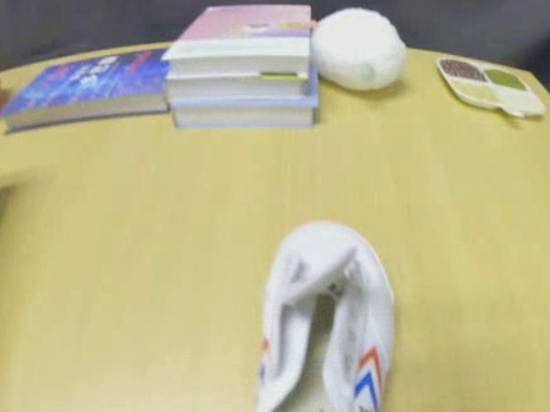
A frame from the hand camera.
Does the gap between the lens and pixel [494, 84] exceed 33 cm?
yes
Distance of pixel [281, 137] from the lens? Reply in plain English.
The distance between the lens and pixel [281, 137] is 46.5 cm.
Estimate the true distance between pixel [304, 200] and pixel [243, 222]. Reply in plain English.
The direct distance between pixel [304, 200] and pixel [243, 222] works out to 6.5 cm.
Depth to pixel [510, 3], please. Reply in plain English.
Measured from the camera, pixel [510, 3] is 63.5 cm away.
